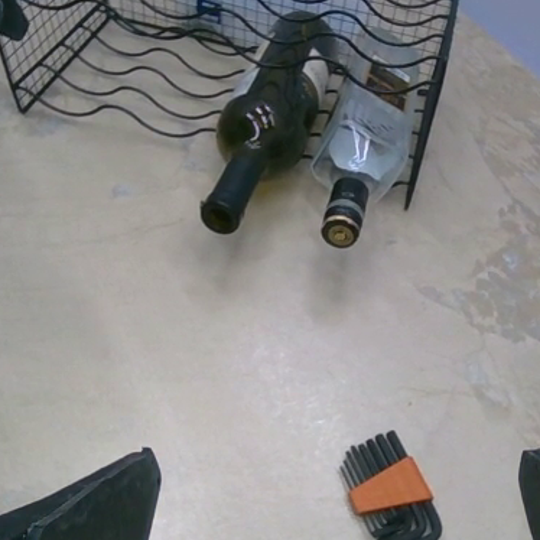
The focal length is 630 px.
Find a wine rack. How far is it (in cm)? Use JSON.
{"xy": [147, 22], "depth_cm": 69.3}
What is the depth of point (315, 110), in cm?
55.3
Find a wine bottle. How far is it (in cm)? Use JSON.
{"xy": [272, 109], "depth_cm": 50.8}
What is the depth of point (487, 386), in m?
0.466
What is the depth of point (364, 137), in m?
0.516
